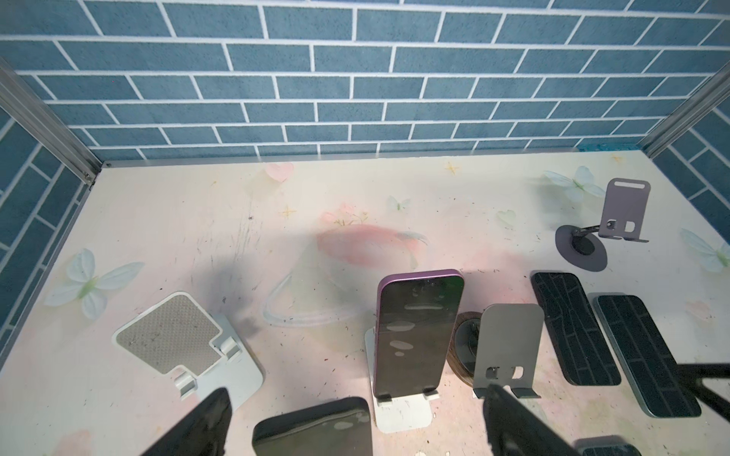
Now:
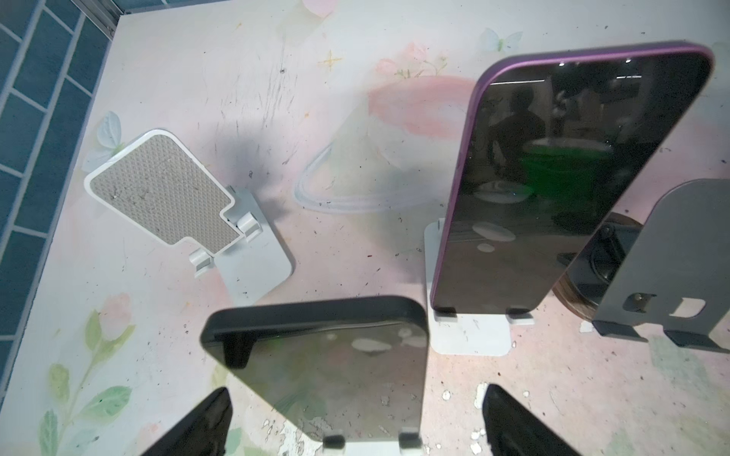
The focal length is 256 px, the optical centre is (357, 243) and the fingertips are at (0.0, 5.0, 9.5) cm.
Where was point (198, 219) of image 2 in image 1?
[192, 349]
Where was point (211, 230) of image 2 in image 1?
[200, 356]
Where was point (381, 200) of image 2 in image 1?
[332, 314]
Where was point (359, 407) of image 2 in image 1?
out of view
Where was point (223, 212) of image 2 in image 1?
[212, 341]
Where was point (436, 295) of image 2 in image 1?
[376, 387]
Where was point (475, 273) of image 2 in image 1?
[397, 369]
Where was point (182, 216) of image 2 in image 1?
[179, 349]
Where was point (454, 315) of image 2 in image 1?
[390, 399]
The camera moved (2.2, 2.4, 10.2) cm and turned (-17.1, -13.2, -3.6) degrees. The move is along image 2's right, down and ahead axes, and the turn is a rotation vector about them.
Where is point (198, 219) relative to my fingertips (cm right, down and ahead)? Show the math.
Match in image 1: (192, 349)
Lens distortion: small
Corrected for the turn = (192, 349) rotated by (17.1, 13.2, 3.6) degrees = (270, 254)
Parallax in x = 270 - 198 = 72 px
Pixels from centre = 270 - 357 = -87 px
Depth = (focal length · move right - pixels from centre · move ahead) / parallax = (256 · 2.2 - (-87) · 10.2) / 72 = (563.2 - (-887.4)) / 72 = 1450.6 / 72 = 20.1 cm
Right of the camera = (x - centre x) · depth / focal length = (198 - 357) · 20.1 / 256 = -12.5 cm
Down from the camera = (y - centre y) · depth / focal length = (219 - 243) · 20.1 / 256 = -1.9 cm
Offset = (right, down, depth) - fingertips = (-12.5, -1.9, 20.1) - (0.0, 5.0, 9.5) = (-12.5, -6.9, 10.6) cm
Would closing now pinch that exact spot? no
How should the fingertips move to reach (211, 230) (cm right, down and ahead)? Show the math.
Match in image 1: (200, 356)
Lens distortion: small
Corrected for the turn = (200, 356) rotated by (17.1, 13.2, 3.6) degrees = (277, 260)
Parallax in x = 277 - 211 = 66 px
Pixels from centre = 277 - 357 = -80 px
Depth = (focal length · move right - pixels from centre · move ahead) / parallax = (256 · 2.2 - (-80) · 10.2) / 66 = (563.2 - (-816)) / 66 = 1379.2 / 66 = 20.9 cm
Right of the camera = (x - centre x) · depth / focal length = (211 - 357) · 20.9 / 256 = -11.9 cm
Down from the camera = (y - centre y) · depth / focal length = (230 - 243) · 20.9 / 256 = -1.1 cm
Offset = (right, down, depth) - fingertips = (-11.9, -1.1, 20.9) - (0.0, 5.0, 9.5) = (-11.9, -6.1, 11.4) cm
Would closing now pinch that exact spot? no
